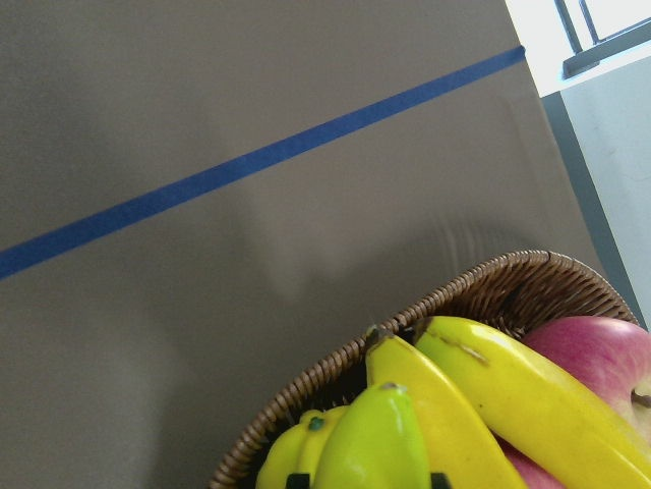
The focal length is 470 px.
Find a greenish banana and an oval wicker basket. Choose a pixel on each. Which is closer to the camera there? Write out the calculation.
Greenish banana: pixel (372, 443), depth ≈ 13.7 cm
Oval wicker basket: pixel (509, 272), depth ≈ 25.6 cm
Compare the depths: 13.7 < 25.6
Closer to the camera: greenish banana
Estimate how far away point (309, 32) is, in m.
0.253
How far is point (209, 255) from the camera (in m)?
0.223
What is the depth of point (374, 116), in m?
0.269
